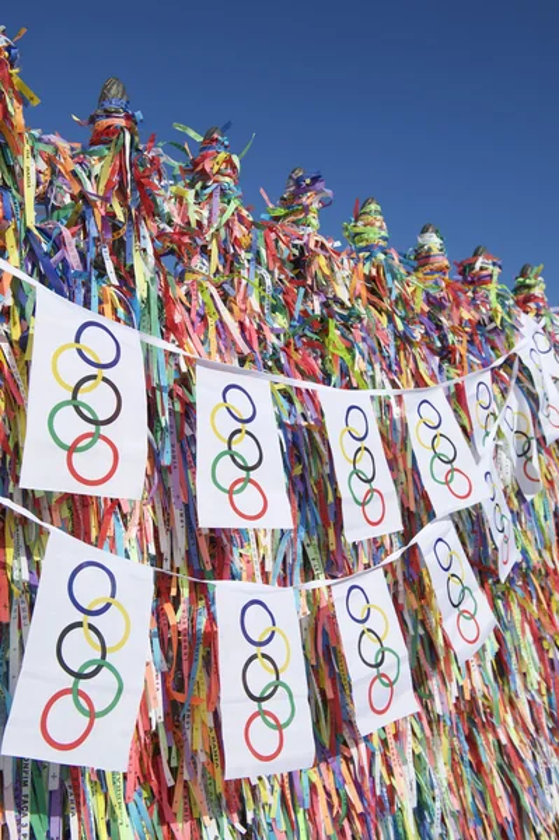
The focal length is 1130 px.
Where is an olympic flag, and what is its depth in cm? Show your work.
Position in the image: (84, 405)
Opposite edges: (73, 304), (93, 494)
Apparent span = √((93 − 73)² + (494 − 304)²) = 191 px
Actual span ≈ 21.0 cm
Distance from the camera = focal length × actual span ÷ apparent span = 1130 × 21.0 ÷ 191 = 124.2 cm
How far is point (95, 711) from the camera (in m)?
1.204
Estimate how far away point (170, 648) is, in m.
1.368
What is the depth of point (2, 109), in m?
1.222
